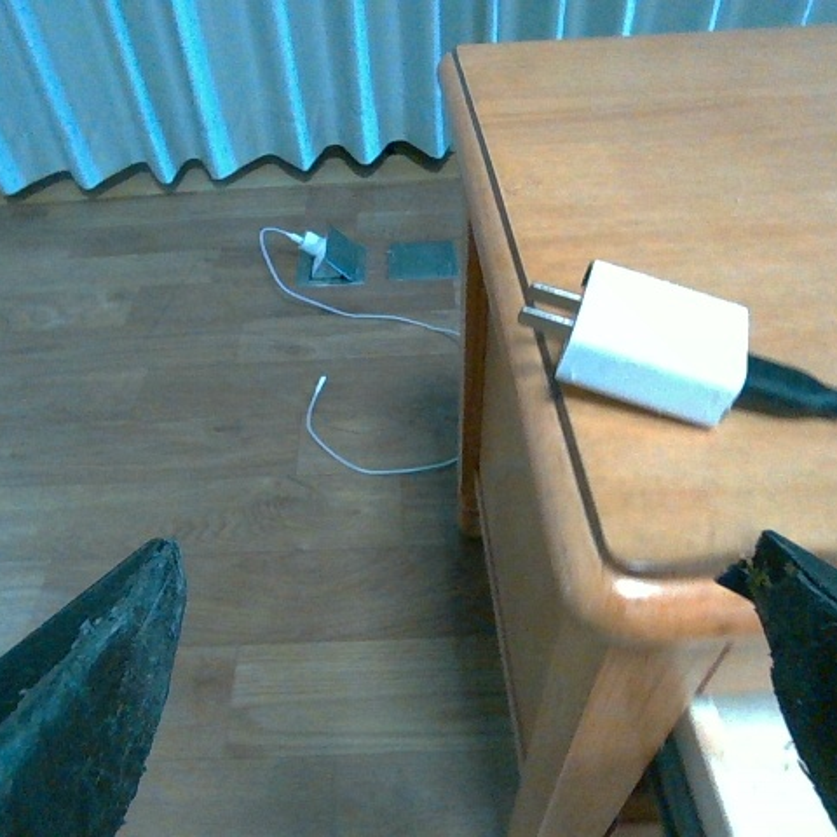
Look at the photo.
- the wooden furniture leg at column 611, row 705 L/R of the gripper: Right
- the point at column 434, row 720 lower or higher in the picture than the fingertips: Lower
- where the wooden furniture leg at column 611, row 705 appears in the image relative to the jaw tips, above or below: Below
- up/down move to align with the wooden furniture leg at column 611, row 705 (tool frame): Down: 13 cm
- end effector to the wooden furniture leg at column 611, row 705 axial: 8 cm
